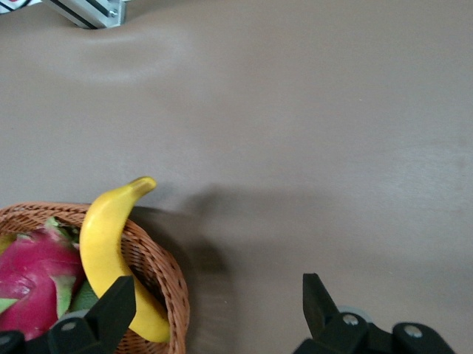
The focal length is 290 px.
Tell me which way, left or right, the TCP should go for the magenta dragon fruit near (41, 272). It's left for the magenta dragon fruit near (41, 272).
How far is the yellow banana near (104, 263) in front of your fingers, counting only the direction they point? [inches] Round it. It's 4 inches.
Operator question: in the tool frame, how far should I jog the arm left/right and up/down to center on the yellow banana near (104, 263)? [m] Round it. Go 0.12 metres to the left and 0.04 metres down.
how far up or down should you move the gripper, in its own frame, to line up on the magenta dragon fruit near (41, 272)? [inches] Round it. Shift 2 inches down.
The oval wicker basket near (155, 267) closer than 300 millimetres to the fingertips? yes
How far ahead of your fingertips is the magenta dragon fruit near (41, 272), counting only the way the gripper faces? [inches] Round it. 5 inches ahead.
